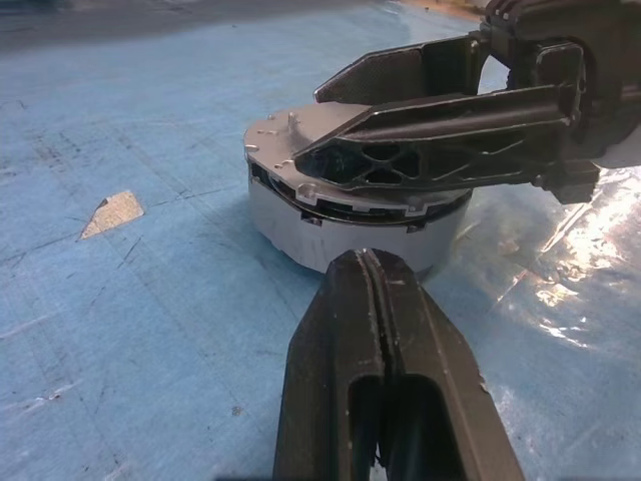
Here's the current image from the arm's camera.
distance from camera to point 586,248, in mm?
approx. 190 millimeters
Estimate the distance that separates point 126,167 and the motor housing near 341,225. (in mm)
approx. 142 millimeters
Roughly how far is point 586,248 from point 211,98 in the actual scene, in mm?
approx. 262 millimeters
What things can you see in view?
Two black grippers, a round grey metal part, a worn blue surface
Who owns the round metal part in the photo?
I can't tell who owns it from a photo.
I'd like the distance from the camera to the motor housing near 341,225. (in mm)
approx. 135 millimeters
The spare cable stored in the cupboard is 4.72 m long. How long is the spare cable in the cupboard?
4.72 m
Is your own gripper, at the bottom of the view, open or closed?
It's closed.
